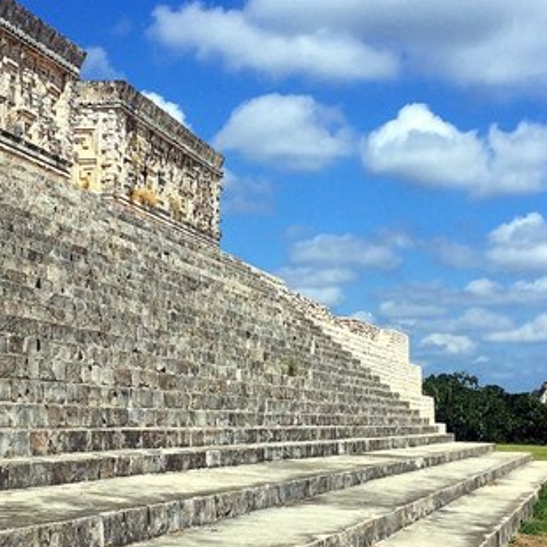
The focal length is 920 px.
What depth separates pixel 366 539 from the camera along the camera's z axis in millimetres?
6345

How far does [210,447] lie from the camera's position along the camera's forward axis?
8358 millimetres

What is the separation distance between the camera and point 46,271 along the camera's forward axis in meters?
10.1

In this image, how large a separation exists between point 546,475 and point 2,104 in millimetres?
13206

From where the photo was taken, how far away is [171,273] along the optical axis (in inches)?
570

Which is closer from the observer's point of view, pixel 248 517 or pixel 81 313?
pixel 248 517

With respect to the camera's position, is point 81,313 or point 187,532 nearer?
point 187,532

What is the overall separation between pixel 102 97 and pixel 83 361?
643 inches

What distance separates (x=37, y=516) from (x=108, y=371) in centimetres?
447

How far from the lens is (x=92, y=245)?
12609mm

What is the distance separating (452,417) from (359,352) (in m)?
23.3

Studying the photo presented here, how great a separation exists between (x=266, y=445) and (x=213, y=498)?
3.84 meters

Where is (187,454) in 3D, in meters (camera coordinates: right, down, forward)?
(-0.74, 1.56, 7.77)

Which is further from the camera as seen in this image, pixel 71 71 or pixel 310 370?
pixel 71 71

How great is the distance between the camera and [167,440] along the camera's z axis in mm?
8207

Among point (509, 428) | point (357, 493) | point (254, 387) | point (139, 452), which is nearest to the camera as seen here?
point (139, 452)

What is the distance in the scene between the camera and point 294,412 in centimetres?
1278

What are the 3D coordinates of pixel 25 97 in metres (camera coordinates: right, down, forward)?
(-5.49, -3.87, 20.31)

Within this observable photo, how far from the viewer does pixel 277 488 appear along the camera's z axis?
23.0ft

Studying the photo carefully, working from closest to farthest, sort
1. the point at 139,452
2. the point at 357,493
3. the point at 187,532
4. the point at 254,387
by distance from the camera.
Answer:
the point at 187,532, the point at 139,452, the point at 357,493, the point at 254,387

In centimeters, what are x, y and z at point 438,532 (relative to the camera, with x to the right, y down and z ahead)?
(137, 215, 756)

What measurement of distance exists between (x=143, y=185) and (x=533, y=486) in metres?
15.1

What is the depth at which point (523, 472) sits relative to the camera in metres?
16.9
